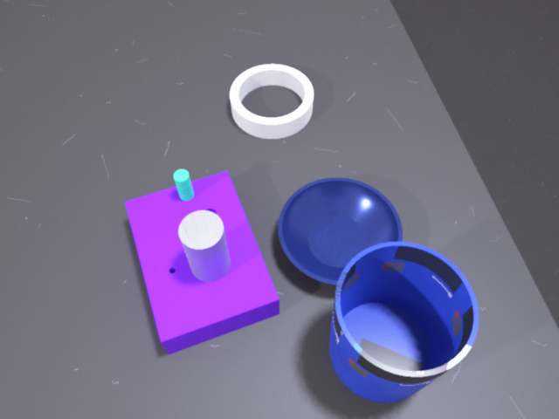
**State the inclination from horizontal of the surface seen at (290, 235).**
~45 deg

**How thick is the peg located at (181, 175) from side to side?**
~0.5 inches

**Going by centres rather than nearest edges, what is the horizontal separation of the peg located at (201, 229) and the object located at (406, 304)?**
~6.4 inches

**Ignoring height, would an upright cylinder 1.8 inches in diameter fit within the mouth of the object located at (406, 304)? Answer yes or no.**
yes

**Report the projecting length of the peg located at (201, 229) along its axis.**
~2.4 inches

